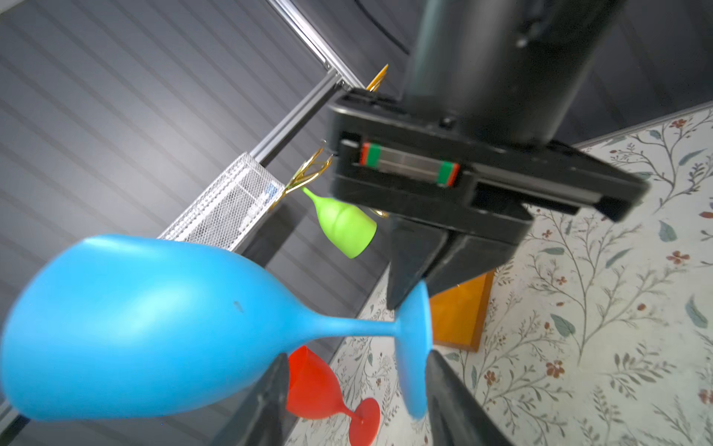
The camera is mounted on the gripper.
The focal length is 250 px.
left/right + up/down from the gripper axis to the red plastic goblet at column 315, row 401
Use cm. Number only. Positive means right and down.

-5.8, 29.9

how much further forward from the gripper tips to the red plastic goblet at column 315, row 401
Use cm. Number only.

15.9

